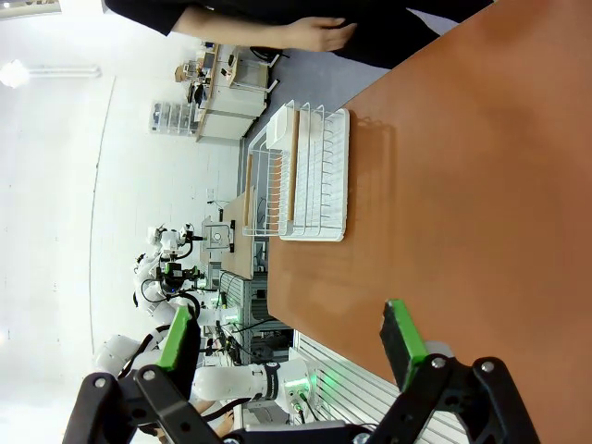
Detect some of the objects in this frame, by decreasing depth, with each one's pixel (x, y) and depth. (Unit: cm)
- white cabinet: [226, 126]; 341.6 cm
- white cabinet: [236, 101]; 320.4 cm
- wooden desk: [203, 119]; 319.0 cm
- wooden desk: [240, 262]; 201.0 cm
- wooden desk: [470, 187]; 43.5 cm

